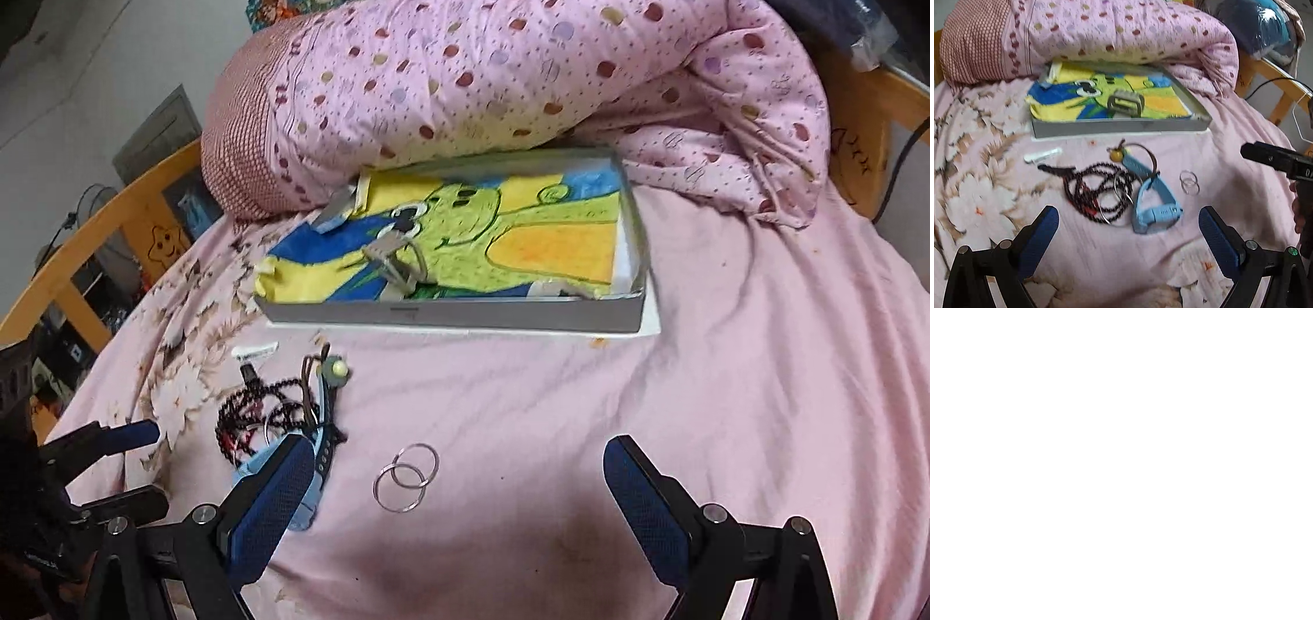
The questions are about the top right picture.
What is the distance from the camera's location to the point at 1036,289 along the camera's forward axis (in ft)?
0.344

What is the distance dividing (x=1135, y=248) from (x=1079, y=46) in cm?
38.3

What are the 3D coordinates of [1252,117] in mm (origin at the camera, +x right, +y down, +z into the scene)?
(382, -110, 404)

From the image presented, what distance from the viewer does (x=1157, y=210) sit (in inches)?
6.37

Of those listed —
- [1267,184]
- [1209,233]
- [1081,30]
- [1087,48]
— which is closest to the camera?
[1209,233]

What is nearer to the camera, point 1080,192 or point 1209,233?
point 1209,233

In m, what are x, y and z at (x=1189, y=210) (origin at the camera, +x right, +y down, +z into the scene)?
(0.083, 0.071, 0.202)

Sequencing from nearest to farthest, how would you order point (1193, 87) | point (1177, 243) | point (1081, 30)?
point (1177, 243), point (1081, 30), point (1193, 87)

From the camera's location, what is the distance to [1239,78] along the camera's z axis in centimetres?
51.0

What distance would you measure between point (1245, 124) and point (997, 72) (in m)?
0.647

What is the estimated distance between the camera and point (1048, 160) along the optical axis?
0.704ft

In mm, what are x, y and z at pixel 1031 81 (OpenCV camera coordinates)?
(-219, -173, 347)

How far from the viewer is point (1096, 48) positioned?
0.329 meters

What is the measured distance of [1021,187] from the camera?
0.582 feet

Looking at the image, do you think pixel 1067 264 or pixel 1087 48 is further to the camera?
pixel 1087 48

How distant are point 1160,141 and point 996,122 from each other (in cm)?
28.6

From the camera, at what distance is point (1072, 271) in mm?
127

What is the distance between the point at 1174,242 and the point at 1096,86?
35.0 centimetres

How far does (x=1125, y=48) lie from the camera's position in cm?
34.4

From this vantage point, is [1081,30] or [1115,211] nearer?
[1115,211]

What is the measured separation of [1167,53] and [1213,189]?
34.8 cm

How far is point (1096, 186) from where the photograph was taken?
0.665 ft

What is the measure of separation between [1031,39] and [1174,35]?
1.064 feet
